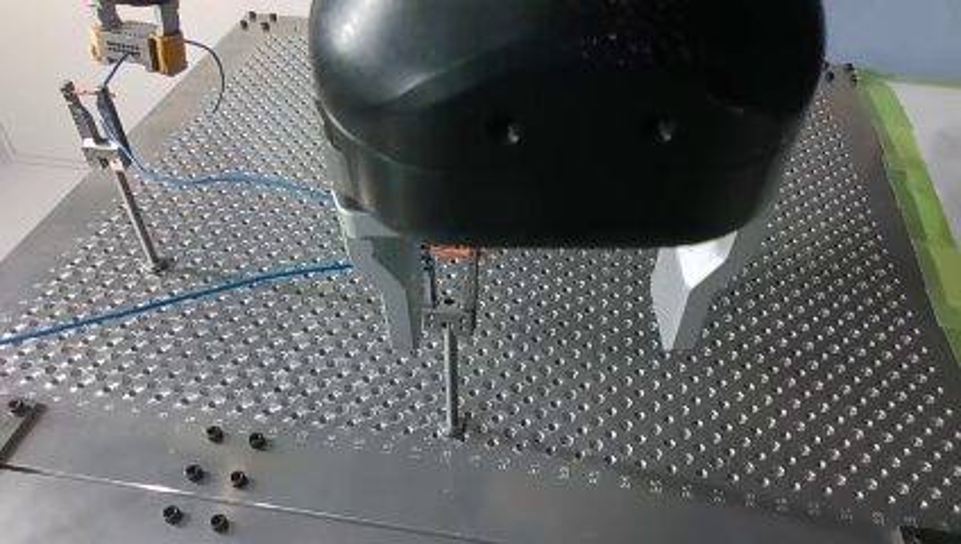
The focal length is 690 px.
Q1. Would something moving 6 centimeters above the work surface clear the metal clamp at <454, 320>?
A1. No

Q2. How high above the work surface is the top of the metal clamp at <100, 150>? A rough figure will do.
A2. 13 centimeters

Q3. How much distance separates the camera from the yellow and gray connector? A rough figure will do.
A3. 52 centimeters

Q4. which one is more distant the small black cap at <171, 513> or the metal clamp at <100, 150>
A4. The metal clamp

